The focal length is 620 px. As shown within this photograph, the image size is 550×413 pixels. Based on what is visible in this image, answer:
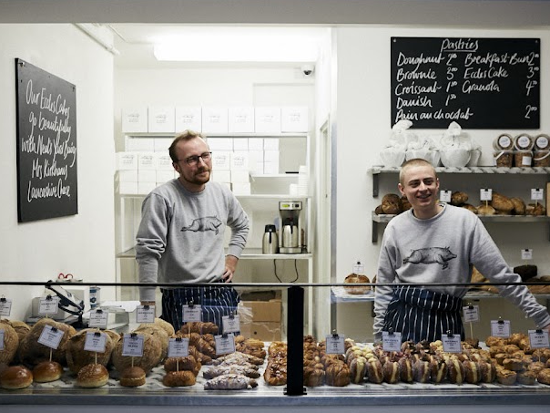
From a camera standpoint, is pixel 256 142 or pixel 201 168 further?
pixel 256 142

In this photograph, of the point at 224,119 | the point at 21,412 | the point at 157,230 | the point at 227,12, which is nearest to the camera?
the point at 21,412

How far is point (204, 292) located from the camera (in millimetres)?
2040

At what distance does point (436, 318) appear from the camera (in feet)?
7.22

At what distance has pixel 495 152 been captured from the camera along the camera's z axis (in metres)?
4.28

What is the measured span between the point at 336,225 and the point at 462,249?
195cm

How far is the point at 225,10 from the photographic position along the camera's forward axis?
7.45 feet

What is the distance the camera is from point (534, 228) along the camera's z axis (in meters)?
4.51

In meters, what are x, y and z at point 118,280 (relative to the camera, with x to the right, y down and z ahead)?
(-1.55, 0.73, 6.19)

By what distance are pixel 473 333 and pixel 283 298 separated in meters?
0.65

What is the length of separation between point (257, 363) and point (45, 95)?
2306 mm

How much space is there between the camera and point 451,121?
14.5ft

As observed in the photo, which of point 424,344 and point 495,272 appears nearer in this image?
point 424,344

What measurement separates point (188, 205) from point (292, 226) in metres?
3.33

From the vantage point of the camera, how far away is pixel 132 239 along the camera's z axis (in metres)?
6.84

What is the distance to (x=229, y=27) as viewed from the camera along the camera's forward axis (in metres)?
5.00

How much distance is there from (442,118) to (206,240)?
7.60 feet

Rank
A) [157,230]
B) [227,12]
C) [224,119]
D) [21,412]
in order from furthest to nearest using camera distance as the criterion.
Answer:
[224,119] → [157,230] → [227,12] → [21,412]

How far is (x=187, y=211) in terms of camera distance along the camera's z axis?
2.82 m

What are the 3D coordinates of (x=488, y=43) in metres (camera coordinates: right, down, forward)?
(1.52, -1.16, 4.42)

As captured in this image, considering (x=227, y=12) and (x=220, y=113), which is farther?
(x=220, y=113)

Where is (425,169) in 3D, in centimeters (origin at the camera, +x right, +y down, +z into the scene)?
(62, -15, 256)

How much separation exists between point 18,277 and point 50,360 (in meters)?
1.43
